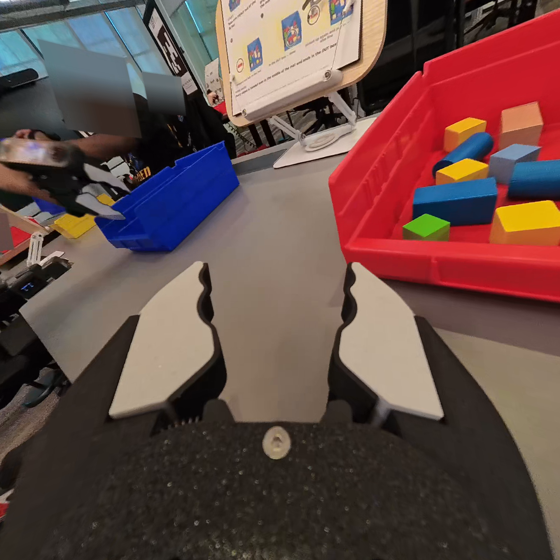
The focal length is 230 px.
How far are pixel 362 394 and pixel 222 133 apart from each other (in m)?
1.81

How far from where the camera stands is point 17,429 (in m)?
1.41

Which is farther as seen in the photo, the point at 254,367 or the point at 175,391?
the point at 254,367

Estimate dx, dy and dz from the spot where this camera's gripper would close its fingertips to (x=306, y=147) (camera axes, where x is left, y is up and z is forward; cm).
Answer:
(-6.6, 31.9, 43.7)

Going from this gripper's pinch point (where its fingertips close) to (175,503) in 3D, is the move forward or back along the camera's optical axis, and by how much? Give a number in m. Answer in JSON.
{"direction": "back", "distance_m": 0.102}

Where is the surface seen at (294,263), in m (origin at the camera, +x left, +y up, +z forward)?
(-0.017, 0.021, 0.290)

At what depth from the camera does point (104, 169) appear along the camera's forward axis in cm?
46.0

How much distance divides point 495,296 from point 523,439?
9.1cm

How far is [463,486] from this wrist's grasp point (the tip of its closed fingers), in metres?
0.12

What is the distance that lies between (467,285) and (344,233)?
0.287ft

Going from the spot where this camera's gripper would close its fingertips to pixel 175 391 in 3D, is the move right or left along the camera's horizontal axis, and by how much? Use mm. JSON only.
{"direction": "left", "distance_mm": 27}

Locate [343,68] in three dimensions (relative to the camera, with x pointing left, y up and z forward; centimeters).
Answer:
(-10.1, 33.5, 37.2)

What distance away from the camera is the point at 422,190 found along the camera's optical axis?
0.763ft

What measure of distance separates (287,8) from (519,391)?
0.59m

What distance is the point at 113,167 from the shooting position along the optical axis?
2.70 metres

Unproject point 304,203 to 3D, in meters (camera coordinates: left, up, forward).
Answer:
(-0.041, 0.128, 0.392)

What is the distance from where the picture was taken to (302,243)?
0.31 meters

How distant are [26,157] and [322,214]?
1.419 ft

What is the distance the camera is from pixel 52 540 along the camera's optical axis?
0.127 feet

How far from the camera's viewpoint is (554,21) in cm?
22.6

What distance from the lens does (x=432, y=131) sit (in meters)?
0.32

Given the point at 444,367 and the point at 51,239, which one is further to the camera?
the point at 51,239

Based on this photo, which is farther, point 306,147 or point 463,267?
point 306,147

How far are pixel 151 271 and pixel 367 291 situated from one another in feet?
1.49

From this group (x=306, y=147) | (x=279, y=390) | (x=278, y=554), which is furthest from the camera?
(x=306, y=147)

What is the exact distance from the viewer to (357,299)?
0.10 metres

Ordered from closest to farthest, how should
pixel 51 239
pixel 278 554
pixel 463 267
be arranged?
pixel 278 554
pixel 463 267
pixel 51 239
